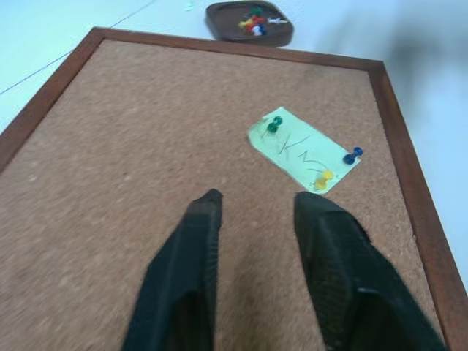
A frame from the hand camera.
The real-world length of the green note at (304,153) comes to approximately 7.2 cm.
